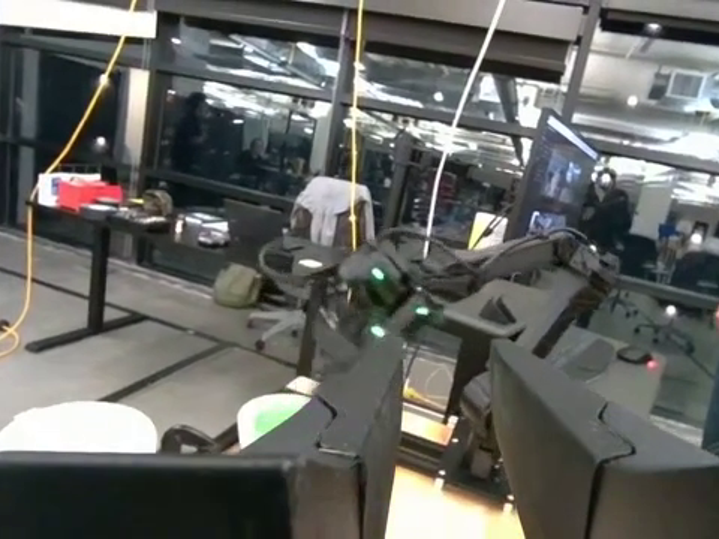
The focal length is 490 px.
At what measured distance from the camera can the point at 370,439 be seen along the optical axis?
2.50 inches

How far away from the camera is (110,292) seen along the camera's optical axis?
3.773 m

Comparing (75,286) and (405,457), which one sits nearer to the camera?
(405,457)

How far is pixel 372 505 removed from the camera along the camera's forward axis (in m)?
0.067

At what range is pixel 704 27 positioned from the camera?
2.822 metres

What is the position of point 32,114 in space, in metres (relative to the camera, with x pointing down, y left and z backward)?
(-1.341, 2.818, -4.418)

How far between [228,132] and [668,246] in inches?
132.47

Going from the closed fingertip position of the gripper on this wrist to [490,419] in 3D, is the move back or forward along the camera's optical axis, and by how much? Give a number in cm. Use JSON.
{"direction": "forward", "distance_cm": 60.5}

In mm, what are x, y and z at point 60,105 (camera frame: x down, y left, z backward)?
(-1393, 2526, -4321)

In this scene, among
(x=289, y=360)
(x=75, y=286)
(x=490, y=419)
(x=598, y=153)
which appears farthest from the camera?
(x=75, y=286)

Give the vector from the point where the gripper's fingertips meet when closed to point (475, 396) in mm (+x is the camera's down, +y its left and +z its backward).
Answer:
(176, -161, -628)

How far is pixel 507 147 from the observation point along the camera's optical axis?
3383mm

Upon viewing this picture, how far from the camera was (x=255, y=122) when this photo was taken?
381.4 cm

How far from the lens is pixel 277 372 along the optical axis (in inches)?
117.89

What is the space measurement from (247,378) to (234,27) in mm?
2614

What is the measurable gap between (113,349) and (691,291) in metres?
3.761

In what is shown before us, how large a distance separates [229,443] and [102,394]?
6.771 ft

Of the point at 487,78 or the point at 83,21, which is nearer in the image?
the point at 487,78

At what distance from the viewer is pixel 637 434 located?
61 mm

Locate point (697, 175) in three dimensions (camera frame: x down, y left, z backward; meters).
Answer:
(-0.635, -2.283, -3.081)

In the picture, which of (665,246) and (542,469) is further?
(665,246)

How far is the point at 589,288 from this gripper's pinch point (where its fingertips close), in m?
0.661

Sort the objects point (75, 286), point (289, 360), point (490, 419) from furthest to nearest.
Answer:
point (75, 286) > point (289, 360) > point (490, 419)

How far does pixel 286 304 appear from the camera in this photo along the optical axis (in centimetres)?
377.3

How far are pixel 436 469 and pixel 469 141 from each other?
304.1cm

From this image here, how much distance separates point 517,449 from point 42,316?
3704 mm

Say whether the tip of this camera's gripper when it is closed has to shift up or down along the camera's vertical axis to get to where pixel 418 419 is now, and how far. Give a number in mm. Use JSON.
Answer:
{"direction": "down", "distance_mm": 266}
